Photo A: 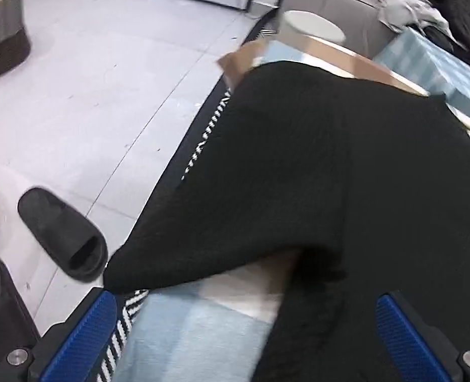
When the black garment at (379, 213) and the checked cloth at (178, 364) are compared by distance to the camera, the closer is the checked cloth.
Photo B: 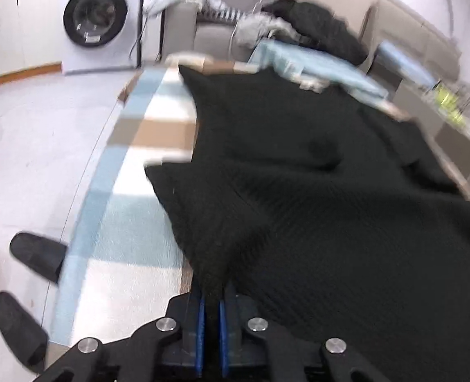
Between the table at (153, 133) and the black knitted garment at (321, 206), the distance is 211 mm.
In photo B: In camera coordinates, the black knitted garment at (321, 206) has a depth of 222 mm.
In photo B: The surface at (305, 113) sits 379 mm from the camera.
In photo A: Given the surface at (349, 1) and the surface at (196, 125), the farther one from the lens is the surface at (349, 1).
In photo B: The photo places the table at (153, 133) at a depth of 295 mm.
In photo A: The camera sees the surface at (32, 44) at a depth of 1210 mm.
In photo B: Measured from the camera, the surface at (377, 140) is 384 mm away.
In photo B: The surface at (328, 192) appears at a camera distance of 231 mm.
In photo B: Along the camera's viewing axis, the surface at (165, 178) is 189 mm out.
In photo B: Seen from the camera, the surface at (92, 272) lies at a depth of 155 mm.
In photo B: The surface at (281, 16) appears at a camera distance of 1440 mm.
